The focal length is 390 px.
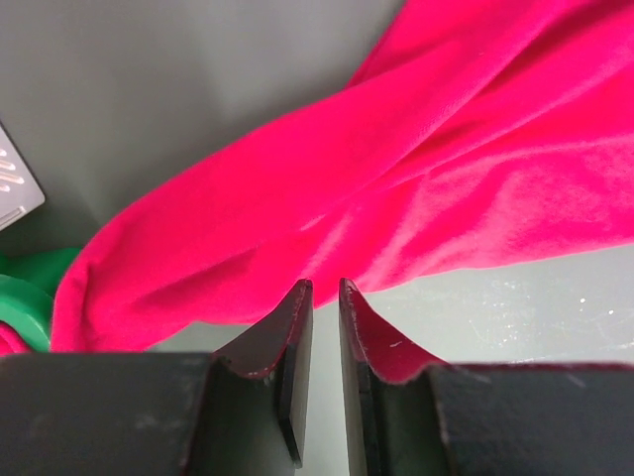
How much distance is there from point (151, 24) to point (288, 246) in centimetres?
10.6

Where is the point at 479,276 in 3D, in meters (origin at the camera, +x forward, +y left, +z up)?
(0.207, -0.085, -0.020)

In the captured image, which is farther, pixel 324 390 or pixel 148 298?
pixel 324 390

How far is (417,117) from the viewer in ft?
0.485

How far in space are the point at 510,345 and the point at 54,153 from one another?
26.2cm

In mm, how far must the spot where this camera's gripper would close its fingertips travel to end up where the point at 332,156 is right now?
54

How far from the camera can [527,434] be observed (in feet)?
0.098

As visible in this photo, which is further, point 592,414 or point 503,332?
point 503,332

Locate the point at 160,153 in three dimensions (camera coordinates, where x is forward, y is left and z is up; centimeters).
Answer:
(17.4, 7.3, 3.8)

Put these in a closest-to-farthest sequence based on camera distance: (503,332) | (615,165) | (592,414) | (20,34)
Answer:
(592,414)
(20,34)
(615,165)
(503,332)

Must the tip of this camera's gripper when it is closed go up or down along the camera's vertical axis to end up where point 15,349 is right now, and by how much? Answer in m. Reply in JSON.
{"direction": "down", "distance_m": 0.022}

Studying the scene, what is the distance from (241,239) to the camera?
0.163 metres

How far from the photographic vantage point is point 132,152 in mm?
173

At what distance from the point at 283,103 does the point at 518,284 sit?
6.10 inches

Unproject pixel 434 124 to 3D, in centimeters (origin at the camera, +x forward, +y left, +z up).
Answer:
(14.7, -4.3, 4.4)

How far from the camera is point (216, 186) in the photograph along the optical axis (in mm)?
164

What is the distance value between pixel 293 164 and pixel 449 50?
74 mm

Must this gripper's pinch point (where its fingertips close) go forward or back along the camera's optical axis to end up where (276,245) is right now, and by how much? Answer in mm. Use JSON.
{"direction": "forward", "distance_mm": 32}

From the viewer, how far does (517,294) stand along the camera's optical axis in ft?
0.697

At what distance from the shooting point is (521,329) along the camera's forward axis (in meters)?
0.225

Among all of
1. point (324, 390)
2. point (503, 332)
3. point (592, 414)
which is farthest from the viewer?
point (324, 390)

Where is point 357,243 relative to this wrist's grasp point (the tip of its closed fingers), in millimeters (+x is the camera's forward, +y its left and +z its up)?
(38, -16, 17)

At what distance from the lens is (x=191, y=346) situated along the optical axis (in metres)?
0.229

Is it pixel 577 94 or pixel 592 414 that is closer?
pixel 592 414

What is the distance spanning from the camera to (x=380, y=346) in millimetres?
83

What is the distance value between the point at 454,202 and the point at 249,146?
97 mm

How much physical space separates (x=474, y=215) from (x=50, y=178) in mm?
200
